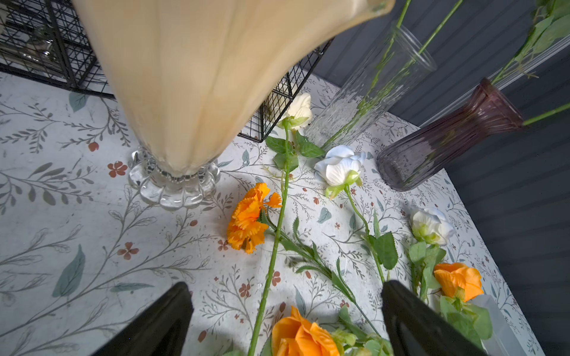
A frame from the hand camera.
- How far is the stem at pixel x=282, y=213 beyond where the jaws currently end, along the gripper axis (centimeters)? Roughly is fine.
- Approximately 14 centimeters.
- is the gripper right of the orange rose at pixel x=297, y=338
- No.
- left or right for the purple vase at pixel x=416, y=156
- Right.
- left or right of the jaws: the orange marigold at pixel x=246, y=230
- Left.
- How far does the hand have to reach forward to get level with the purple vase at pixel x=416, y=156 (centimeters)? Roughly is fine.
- Approximately 31 centimeters.
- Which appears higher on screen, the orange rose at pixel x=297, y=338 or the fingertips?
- The fingertips.
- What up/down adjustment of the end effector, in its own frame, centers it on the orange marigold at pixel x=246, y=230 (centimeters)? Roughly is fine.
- 5 centimeters down.
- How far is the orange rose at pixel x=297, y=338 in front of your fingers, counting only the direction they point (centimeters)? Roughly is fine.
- Approximately 3 centimeters.
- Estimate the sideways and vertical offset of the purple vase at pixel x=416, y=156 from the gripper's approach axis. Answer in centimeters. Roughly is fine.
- 26 centimeters right, then 6 centimeters down.
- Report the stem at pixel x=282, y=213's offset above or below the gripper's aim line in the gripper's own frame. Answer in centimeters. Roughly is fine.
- 6 centimeters down.
